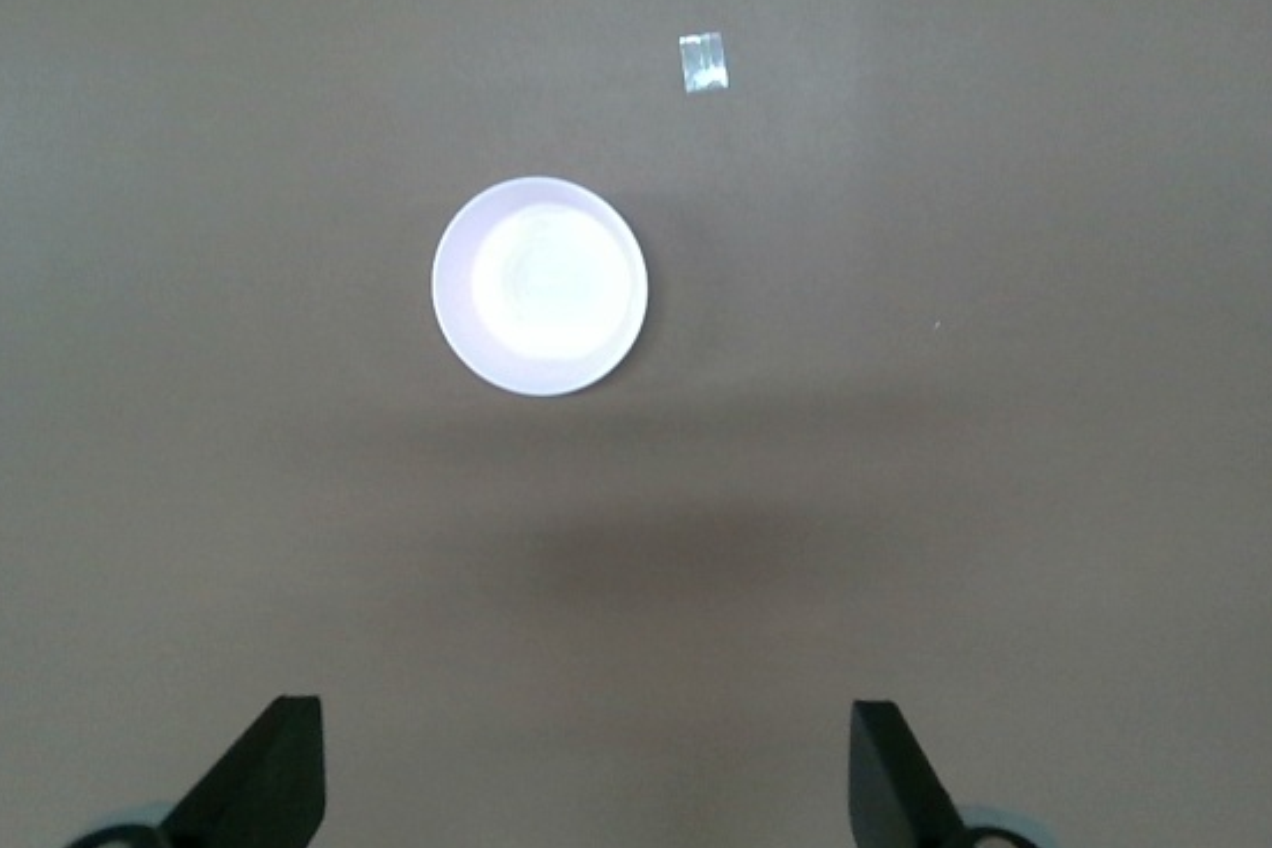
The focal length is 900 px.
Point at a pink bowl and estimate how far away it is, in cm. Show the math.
Position in the image: (542, 282)
Edge pixels: (462, 208), (618, 364)
Size in pixels = √((618 − 462)² + (364 − 208)²) = 221 px
Real size ≈ 12.6 cm
Distance from the camera = focal length × real size / size in pixels = 900 × 12.6 / 221 = 51.3 cm
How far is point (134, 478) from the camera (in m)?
0.566
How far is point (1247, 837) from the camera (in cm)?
58.1
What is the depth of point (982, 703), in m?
0.572
